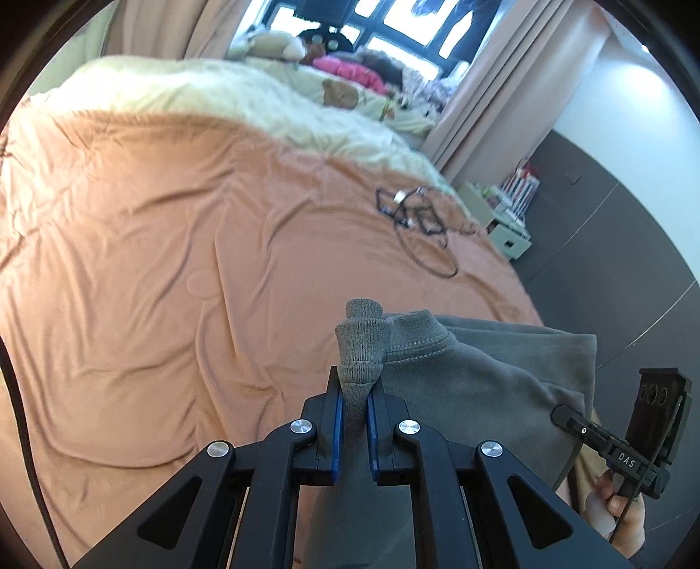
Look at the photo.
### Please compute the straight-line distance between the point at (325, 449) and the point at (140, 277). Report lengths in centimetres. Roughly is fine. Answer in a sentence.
In the real scene, the point at (325, 449) and the point at (140, 277) are separated by 35 cm, point to point.

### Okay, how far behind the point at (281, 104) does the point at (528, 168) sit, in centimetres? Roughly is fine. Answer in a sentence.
Compared with the point at (281, 104), the point at (528, 168) is farther from the lens by 57 cm.

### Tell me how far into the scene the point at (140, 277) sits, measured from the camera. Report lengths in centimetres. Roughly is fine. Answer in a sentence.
Judging by eye, the point at (140, 277) is 27 cm from the camera.

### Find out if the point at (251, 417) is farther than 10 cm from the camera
Yep.

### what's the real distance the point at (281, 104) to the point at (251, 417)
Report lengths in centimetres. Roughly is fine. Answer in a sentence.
The segment joining the point at (281, 104) and the point at (251, 417) has a length of 86 cm.

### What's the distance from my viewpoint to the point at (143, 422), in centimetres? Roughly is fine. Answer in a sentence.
Seen from the camera, the point at (143, 422) lies at a depth of 18 cm.

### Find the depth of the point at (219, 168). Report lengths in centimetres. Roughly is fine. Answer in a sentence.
In this image, the depth of the point at (219, 168) is roughly 46 cm.

